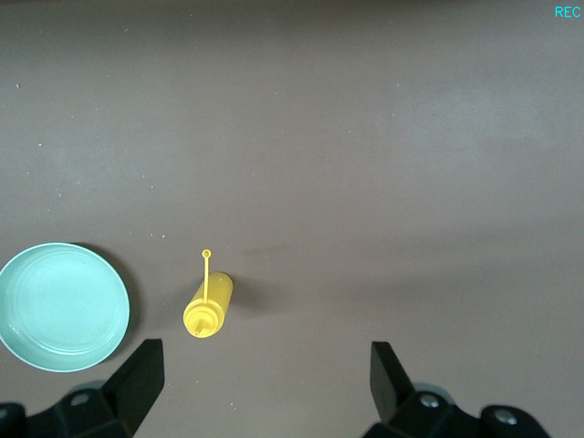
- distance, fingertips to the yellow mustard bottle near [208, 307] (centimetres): 26
